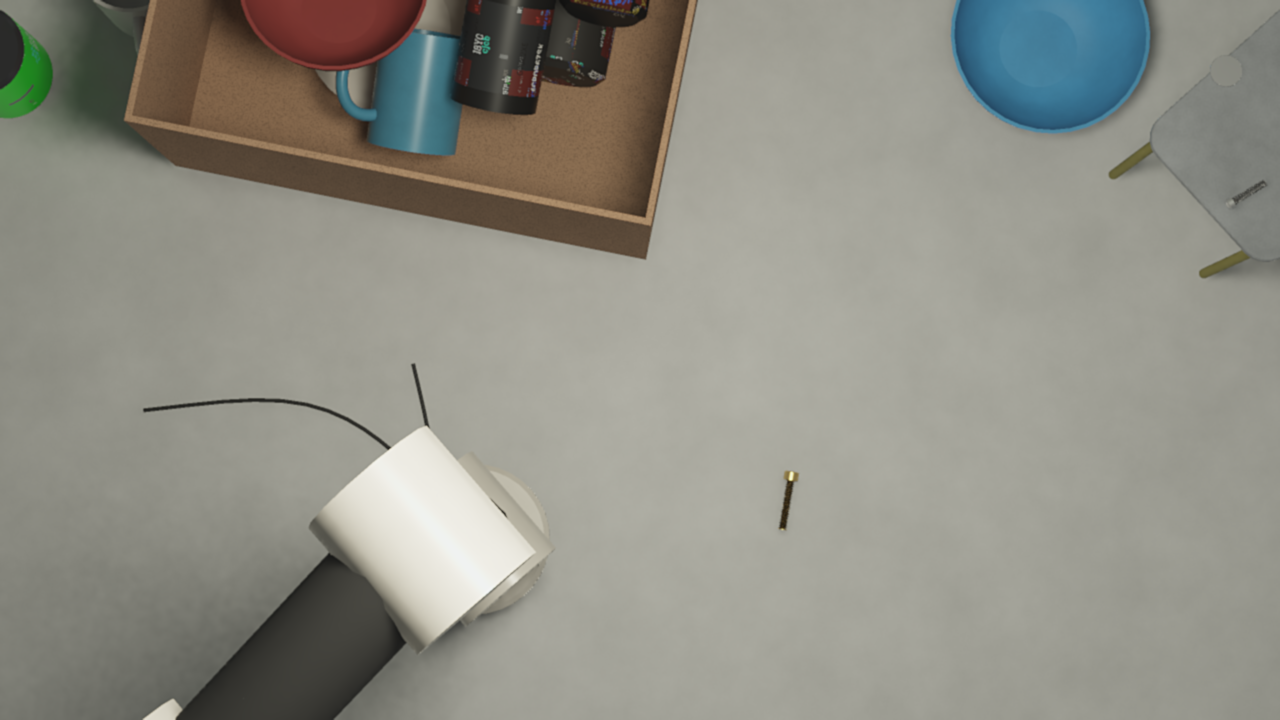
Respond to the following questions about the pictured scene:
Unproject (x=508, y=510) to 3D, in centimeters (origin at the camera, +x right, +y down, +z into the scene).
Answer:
(-10.2, 11.6, 190.9)

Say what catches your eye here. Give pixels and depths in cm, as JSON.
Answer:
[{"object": "bolt", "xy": [787, 497], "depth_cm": 203.7}]

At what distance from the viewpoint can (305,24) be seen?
6.461ft

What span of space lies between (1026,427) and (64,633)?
2.663 feet

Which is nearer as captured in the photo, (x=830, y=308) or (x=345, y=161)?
(x=345, y=161)

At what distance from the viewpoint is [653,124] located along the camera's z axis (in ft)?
6.78

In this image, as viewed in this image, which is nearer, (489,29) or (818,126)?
(489,29)

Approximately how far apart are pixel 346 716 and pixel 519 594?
178mm

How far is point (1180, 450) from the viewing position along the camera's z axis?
2.05 metres

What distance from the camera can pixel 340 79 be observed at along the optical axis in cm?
196.9

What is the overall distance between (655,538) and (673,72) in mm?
389

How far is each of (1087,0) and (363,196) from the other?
0.62 metres

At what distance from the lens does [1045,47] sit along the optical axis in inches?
81.66

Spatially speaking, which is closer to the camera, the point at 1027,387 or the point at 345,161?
the point at 345,161

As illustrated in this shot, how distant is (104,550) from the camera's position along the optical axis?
203.6 centimetres

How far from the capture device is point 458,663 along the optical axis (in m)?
2.03

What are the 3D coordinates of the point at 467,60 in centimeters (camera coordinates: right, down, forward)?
(-13.5, -23.5, 193.7)

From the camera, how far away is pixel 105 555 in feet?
6.68
